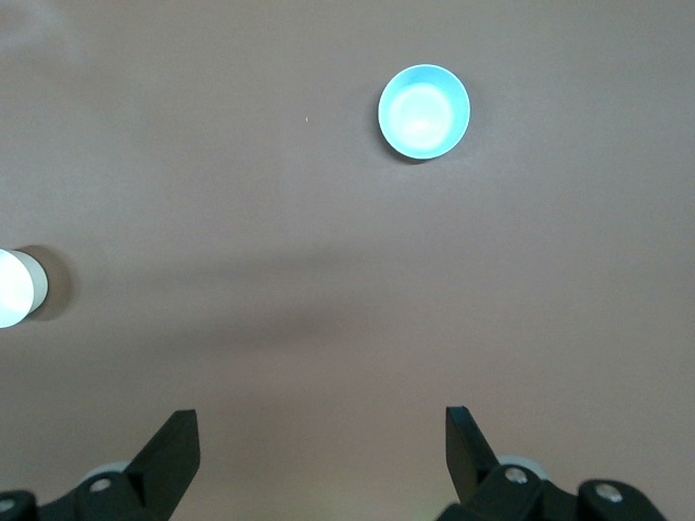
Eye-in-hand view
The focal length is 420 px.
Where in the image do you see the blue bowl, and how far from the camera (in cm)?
x=424, y=112, 59 centimeters
